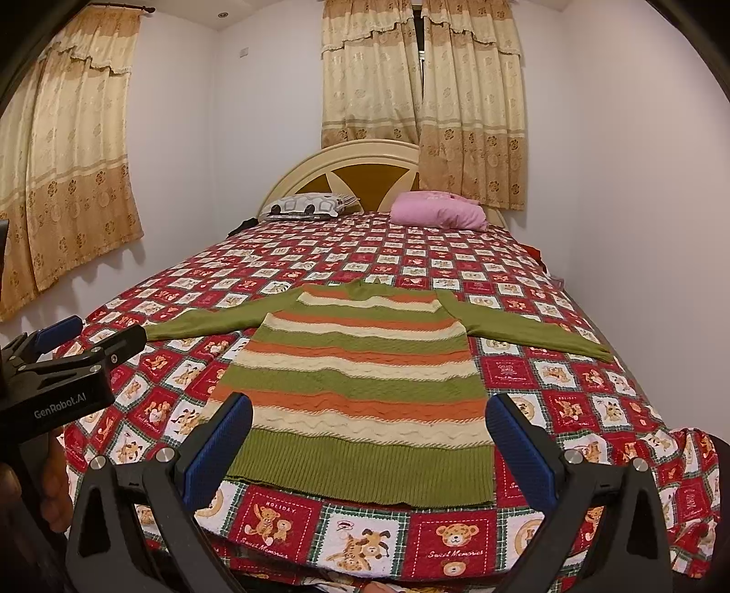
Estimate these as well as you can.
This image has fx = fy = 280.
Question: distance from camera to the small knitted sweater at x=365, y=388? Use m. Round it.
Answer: The camera sees the small knitted sweater at x=365, y=388 at a depth of 0.40 m.

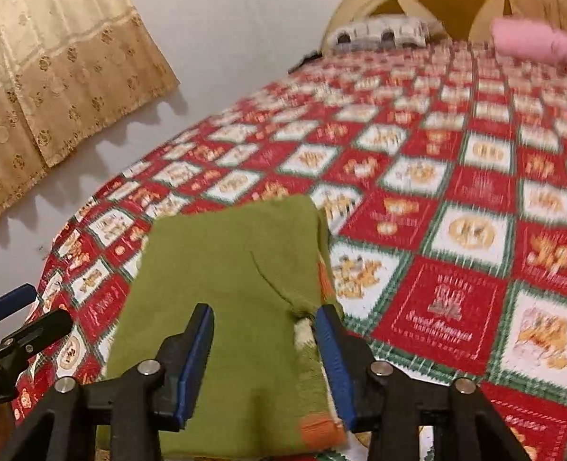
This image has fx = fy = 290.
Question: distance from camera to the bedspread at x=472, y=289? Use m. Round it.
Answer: The camera sees the bedspread at x=472, y=289 at a depth of 0.20 m.

